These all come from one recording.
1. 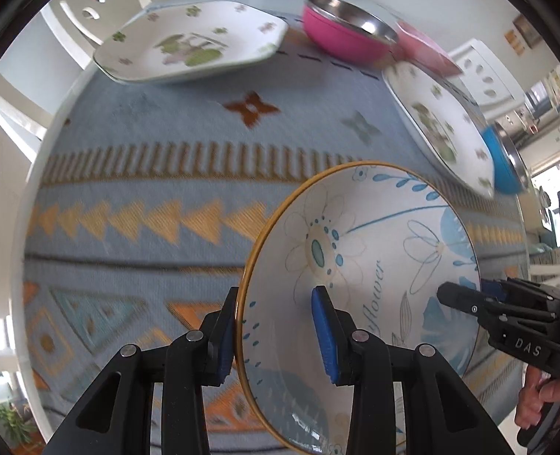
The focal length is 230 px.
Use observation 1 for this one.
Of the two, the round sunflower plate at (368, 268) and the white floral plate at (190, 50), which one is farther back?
white floral plate
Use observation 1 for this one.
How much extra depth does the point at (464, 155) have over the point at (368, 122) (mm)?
48
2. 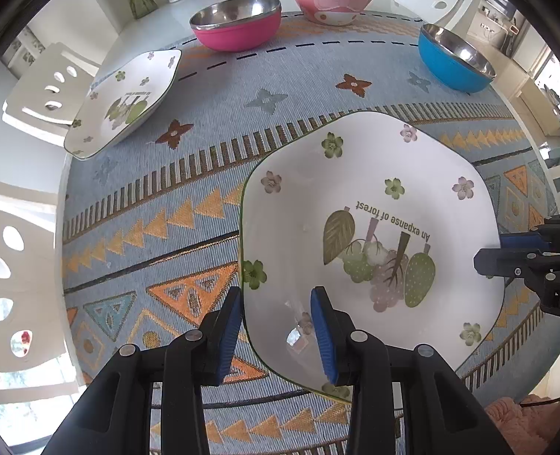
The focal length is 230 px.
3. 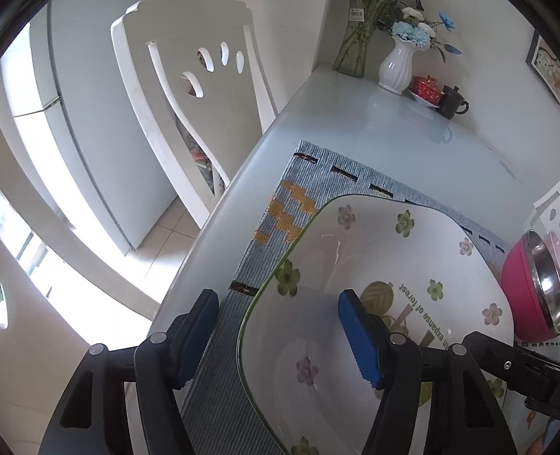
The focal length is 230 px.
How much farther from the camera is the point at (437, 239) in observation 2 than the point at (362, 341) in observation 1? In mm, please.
69
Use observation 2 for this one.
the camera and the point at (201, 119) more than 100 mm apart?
yes
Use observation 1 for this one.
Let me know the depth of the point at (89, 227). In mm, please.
124
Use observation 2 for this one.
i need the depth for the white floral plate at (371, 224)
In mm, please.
145
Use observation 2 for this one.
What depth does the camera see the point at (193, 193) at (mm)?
180
